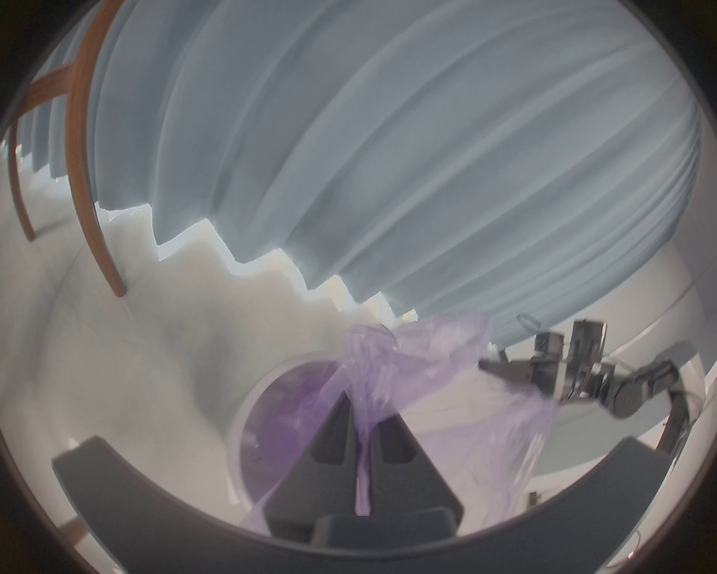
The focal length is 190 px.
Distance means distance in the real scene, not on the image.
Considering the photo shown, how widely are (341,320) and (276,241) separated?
0.30 metres

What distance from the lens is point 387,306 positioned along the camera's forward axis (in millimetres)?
754

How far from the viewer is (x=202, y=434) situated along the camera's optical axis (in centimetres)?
22.6

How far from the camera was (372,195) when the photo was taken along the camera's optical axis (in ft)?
1.17

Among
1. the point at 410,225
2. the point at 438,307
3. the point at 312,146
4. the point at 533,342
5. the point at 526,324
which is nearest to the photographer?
the point at 312,146

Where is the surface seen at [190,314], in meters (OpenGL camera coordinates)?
(-0.336, -0.054, -0.311)

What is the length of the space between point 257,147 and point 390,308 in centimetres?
64.6

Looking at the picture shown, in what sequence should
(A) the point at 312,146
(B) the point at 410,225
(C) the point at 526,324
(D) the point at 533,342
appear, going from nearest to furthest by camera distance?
(A) the point at 312,146
(B) the point at 410,225
(C) the point at 526,324
(D) the point at 533,342

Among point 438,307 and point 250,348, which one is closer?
point 250,348

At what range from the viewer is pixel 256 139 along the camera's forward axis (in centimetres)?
24.9

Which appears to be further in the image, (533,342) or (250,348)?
(533,342)

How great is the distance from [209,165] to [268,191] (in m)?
0.13

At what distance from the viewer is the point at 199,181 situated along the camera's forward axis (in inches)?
10.82

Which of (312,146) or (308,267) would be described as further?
(308,267)

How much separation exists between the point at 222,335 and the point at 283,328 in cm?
14.5

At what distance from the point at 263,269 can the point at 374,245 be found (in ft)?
1.00

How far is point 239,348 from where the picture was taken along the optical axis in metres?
0.35

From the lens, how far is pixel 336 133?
249 mm

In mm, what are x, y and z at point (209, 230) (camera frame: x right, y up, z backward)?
(-384, 149, -415)

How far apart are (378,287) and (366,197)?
0.912 ft

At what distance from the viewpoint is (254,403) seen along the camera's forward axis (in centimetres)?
14.8

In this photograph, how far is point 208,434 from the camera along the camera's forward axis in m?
0.23

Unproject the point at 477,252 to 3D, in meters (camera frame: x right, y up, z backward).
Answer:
(0.359, 0.105, -0.521)
